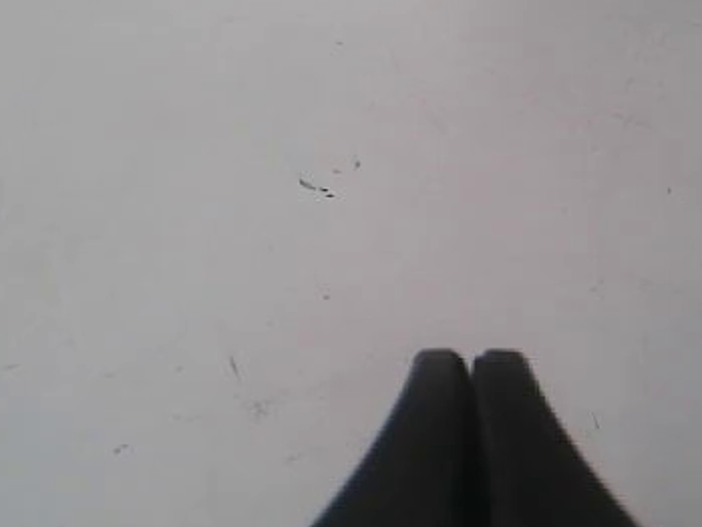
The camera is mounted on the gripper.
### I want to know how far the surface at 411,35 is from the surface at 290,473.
Straight line: 188 mm.

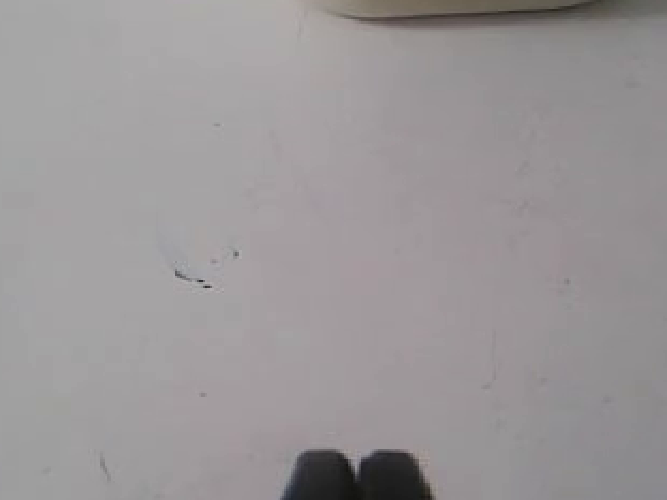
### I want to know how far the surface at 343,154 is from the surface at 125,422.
Straight line: 129 mm.

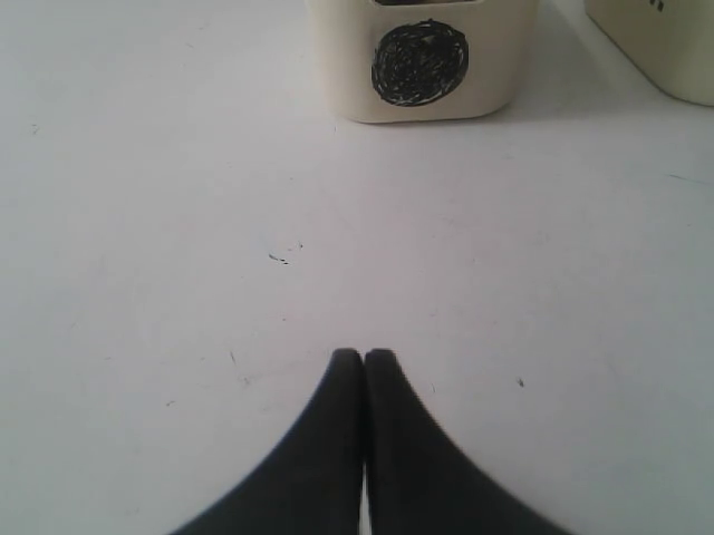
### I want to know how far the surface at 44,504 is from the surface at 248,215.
Straight line: 188 mm.

